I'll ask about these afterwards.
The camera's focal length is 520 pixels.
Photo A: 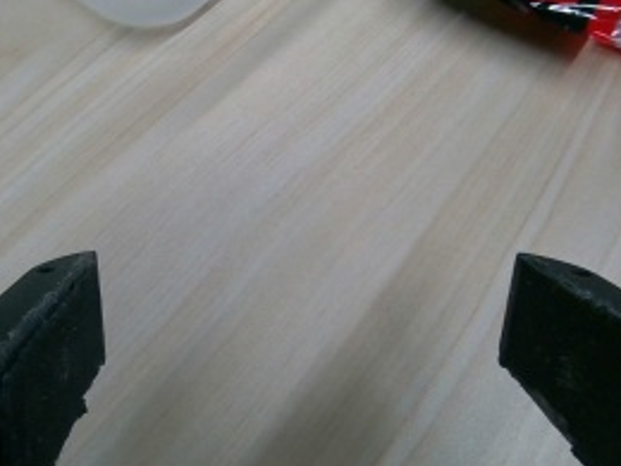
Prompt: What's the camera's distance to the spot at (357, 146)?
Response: Around 16.1 cm

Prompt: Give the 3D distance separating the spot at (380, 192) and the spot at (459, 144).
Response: Around 3.3 cm

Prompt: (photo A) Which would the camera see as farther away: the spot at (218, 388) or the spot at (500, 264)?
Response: The spot at (500, 264)

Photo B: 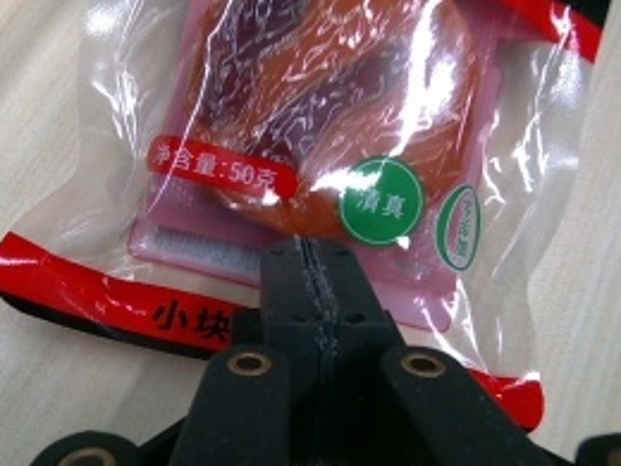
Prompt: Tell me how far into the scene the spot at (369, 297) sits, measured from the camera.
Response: Around 7.6 cm

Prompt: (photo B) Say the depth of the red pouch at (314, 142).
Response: Around 8.9 cm

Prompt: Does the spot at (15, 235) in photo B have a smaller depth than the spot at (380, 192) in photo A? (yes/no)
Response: Yes

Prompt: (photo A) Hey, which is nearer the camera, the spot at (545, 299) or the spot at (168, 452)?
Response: The spot at (545, 299)

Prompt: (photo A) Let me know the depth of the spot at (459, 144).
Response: Around 16.7 cm

